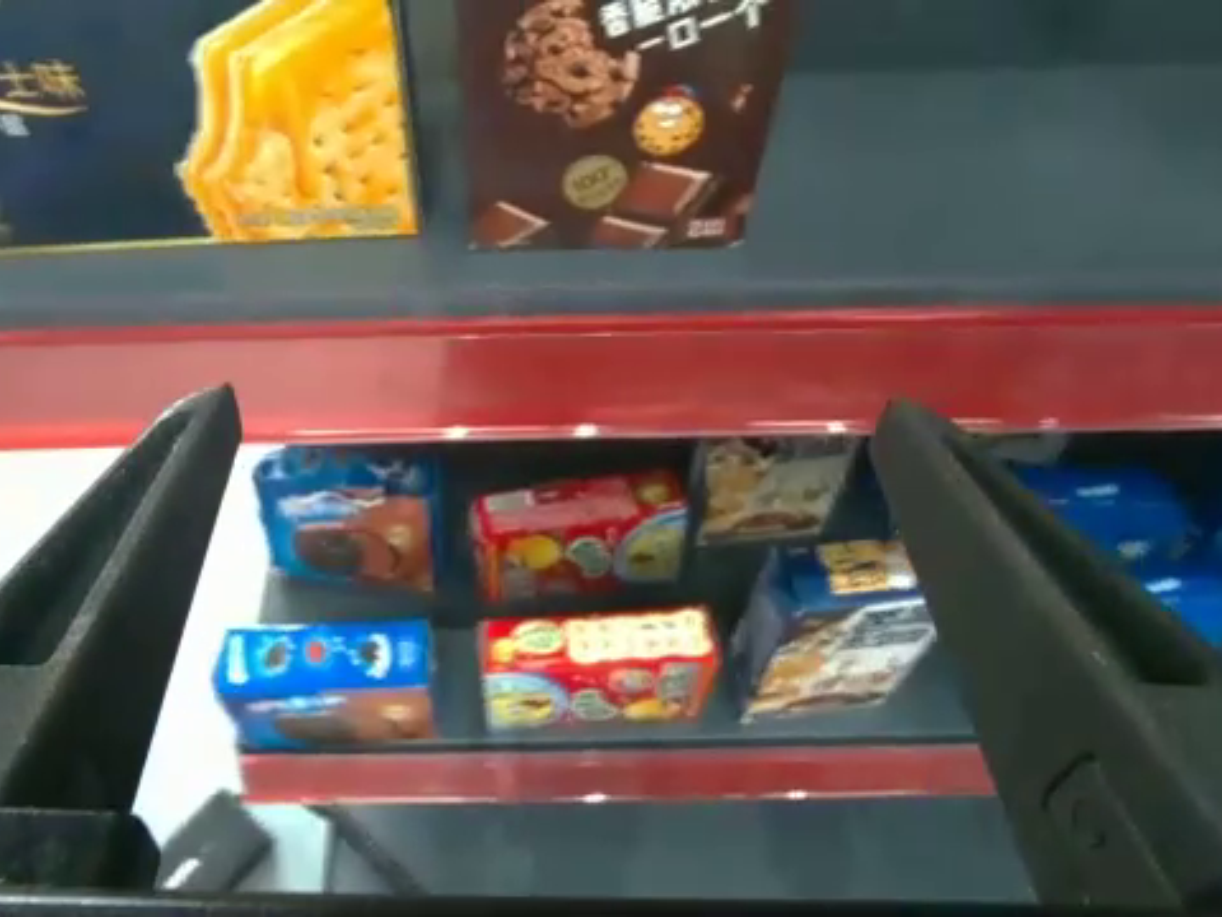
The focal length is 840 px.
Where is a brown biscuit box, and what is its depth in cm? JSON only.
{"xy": [622, 87], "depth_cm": 21.0}
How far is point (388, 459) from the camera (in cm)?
57.8
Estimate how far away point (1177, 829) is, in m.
0.07
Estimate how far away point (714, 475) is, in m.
0.58
